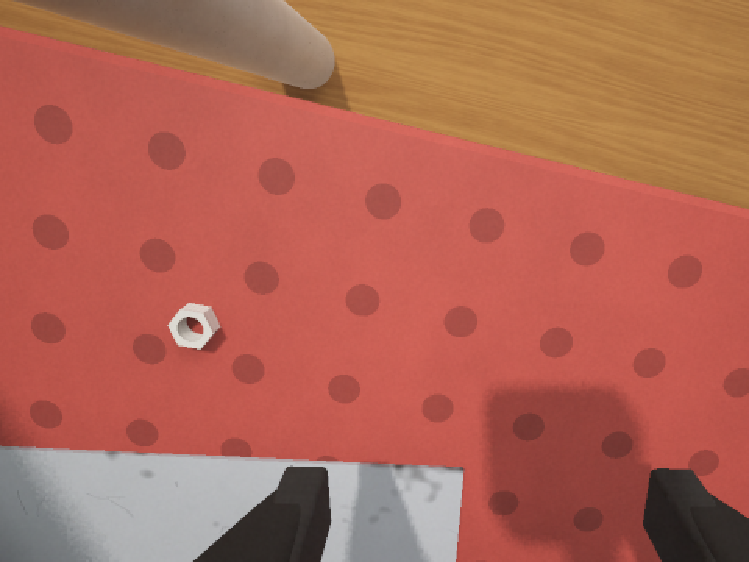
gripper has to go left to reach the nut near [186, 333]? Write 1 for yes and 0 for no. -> 1
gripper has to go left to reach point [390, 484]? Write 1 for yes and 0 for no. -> 1
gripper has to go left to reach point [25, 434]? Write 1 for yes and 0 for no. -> 1
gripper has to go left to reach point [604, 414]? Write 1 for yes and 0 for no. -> 0
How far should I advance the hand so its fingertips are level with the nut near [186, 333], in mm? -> 34
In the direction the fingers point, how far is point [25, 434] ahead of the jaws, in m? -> 0.035
